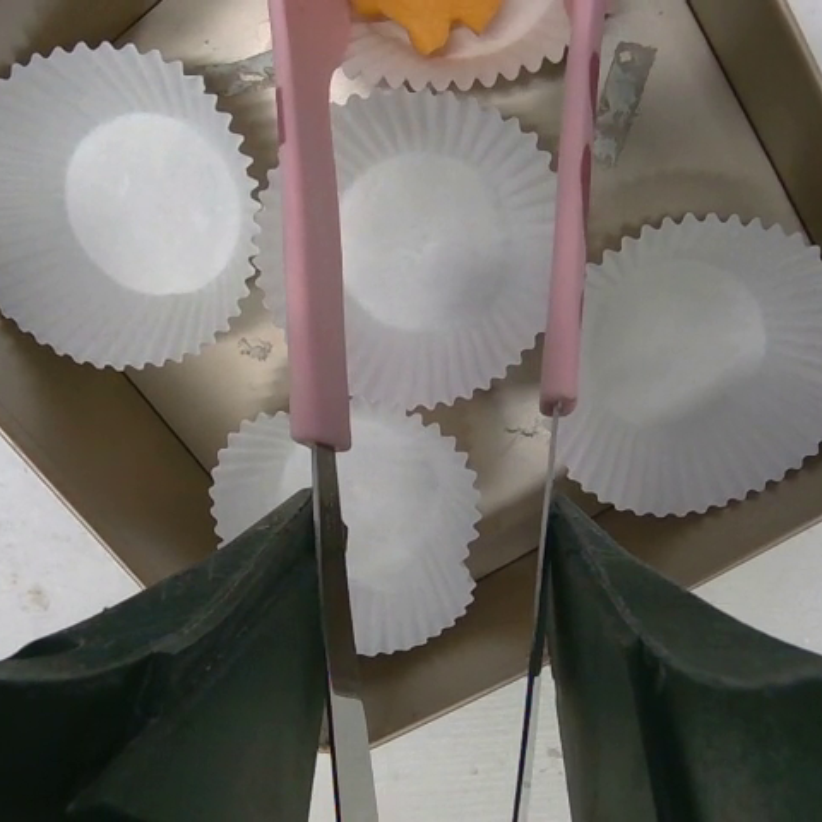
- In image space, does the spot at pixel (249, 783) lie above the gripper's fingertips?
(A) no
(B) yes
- A
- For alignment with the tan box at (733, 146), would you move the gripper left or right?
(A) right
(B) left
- A
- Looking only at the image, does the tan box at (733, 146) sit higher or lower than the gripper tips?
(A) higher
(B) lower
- A
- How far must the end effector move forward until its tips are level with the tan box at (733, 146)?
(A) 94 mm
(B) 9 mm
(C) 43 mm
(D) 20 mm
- A
